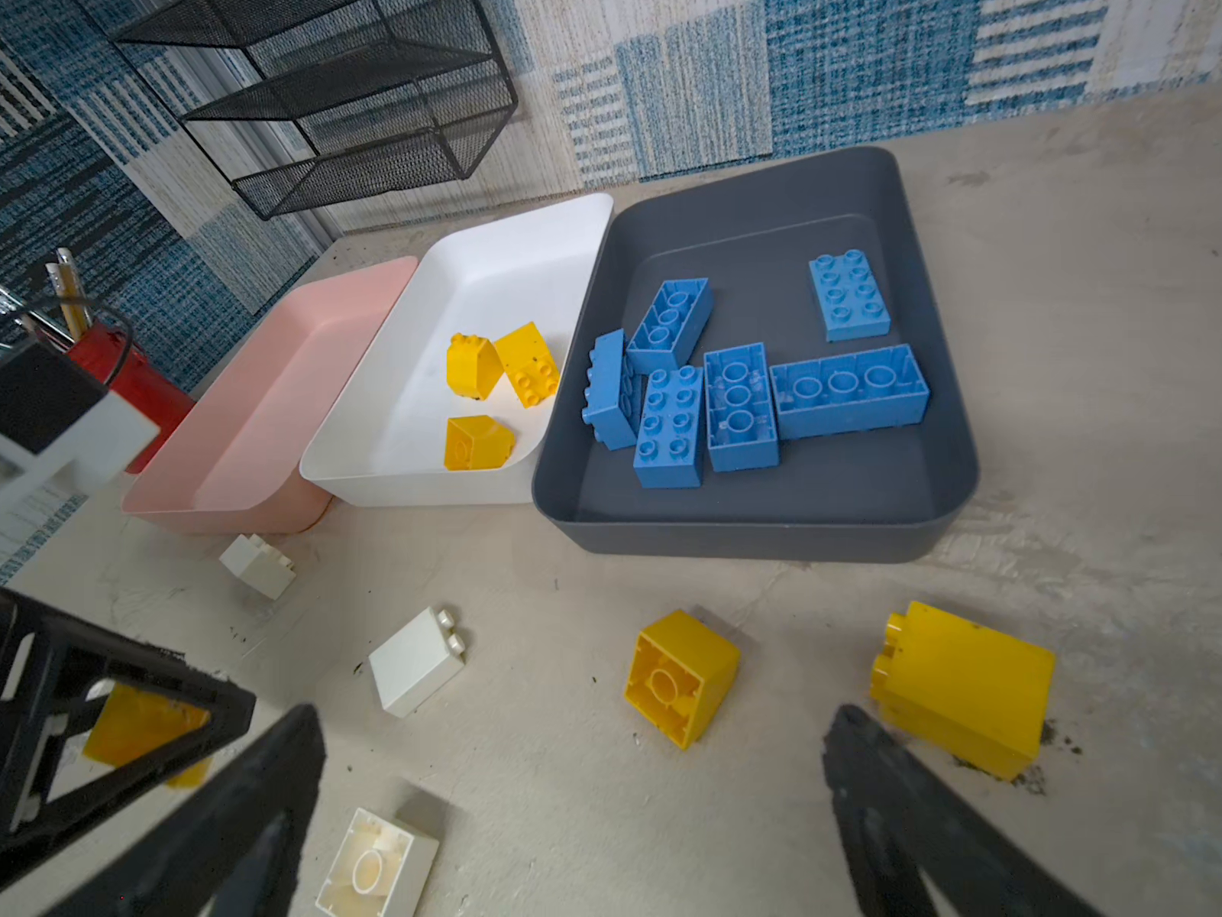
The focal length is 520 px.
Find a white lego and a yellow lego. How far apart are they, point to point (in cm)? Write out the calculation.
White lego: at (413, 663), depth ≈ 25.3 cm
Yellow lego: at (958, 682), depth ≈ 15.9 cm
Difference across the image ≈ 20.1 cm
Depth difference = 25.3 - 15.9 = 9.4 cm
Straight-line distance = √(difference across the image² + depth difference²) = √(20.1² + 9.4²) = 22.2 cm
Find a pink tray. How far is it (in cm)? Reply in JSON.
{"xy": [220, 482], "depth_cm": 44.7}
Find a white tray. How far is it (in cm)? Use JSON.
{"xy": [505, 275], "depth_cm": 48.7}
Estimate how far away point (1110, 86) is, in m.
0.36
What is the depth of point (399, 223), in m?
0.70
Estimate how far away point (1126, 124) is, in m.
0.32
